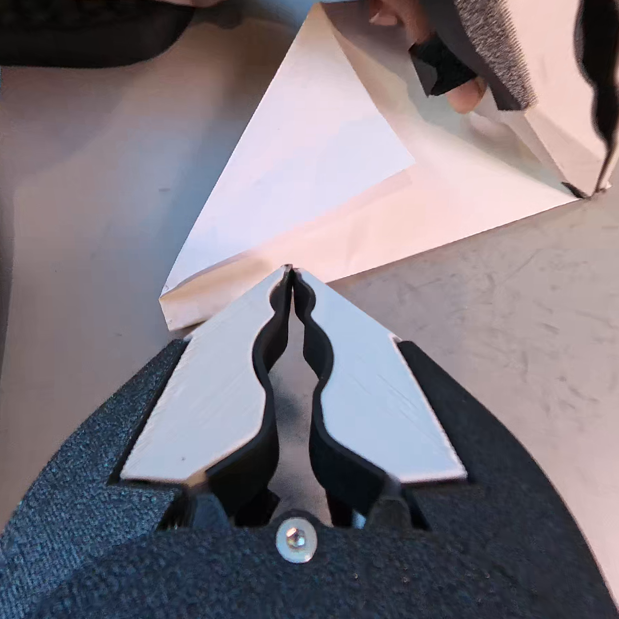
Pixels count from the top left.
- the surface at [124, 71]–the surface at [455, 248] distance: 22.8 cm
- the surface at [455, 248] distance from viewpoint: 17.5 cm
- the surface at [283, 358] depth estimate: 17.0 cm
- depth of the surface at [105, 117]: 21.5 cm
- viewer distance to the surface at [321, 234]: 18.2 cm
